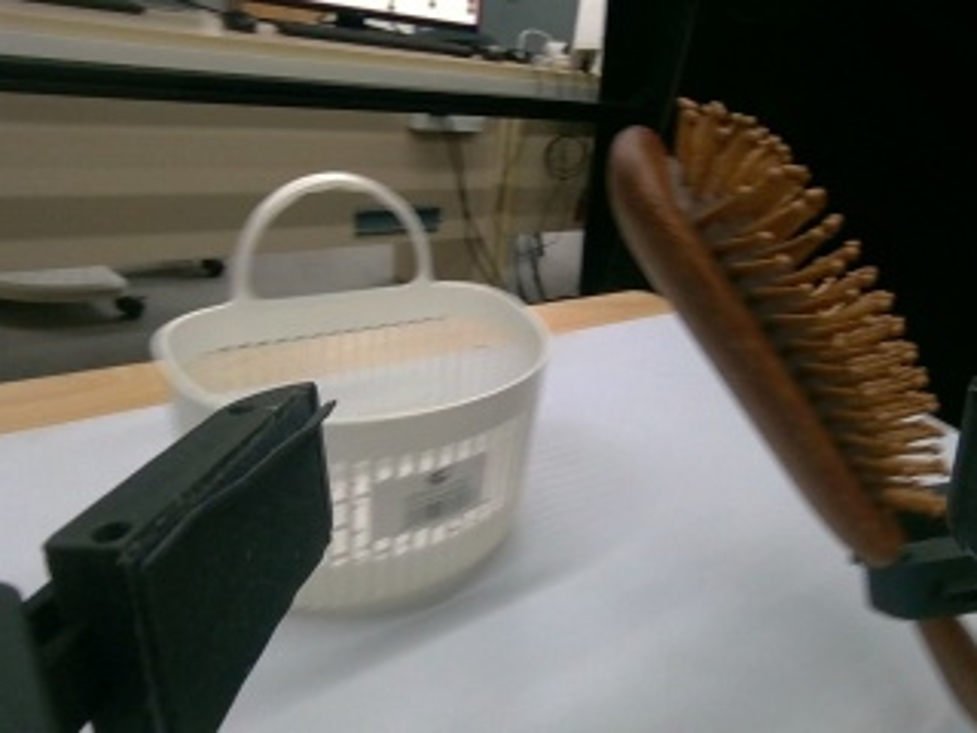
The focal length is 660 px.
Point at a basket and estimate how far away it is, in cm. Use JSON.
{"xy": [422, 352], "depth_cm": 34.7}
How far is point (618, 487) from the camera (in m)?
0.379
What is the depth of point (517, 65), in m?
1.630
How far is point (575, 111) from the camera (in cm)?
131.6
